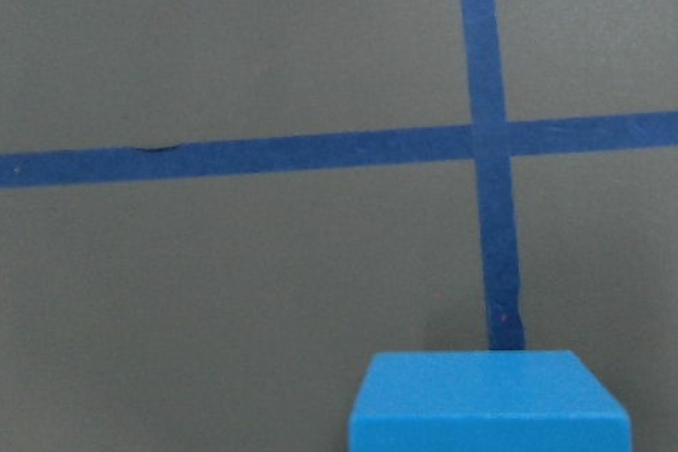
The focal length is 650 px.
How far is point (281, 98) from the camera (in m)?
0.189
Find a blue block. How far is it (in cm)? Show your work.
Pixel: (495, 417)
Endpoints: (351, 419), (627, 419)
Apparent size = 627 - 351 = 276 px
Actual size: about 4.8 cm
Distance = focal length * actual size / apparent size = 650 * 4.8 / 276 = 11.3 cm
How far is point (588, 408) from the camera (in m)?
0.116
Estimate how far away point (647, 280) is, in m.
0.177
